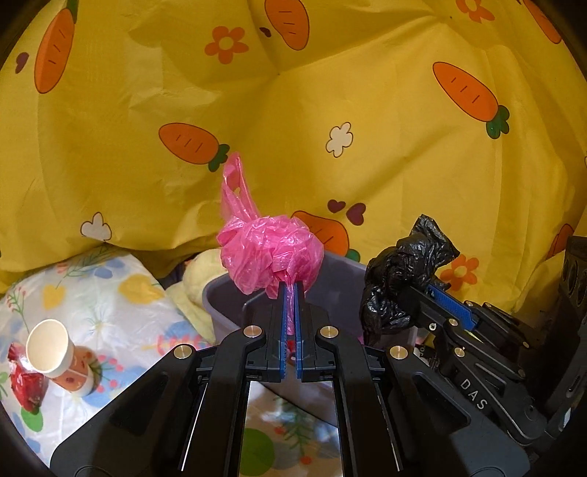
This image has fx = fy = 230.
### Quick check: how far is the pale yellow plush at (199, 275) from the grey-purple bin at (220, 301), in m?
Somewhere around 0.137 m.

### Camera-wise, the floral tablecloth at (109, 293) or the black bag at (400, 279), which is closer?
The black bag.

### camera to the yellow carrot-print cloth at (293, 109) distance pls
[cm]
The camera is 42.5 cm from the yellow carrot-print cloth at (293, 109).

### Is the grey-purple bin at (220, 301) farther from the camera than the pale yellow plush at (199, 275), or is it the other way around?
I'd go with the pale yellow plush.

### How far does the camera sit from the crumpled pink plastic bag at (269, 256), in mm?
That's 120 mm.

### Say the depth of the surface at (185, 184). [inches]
Around 16.8 in.

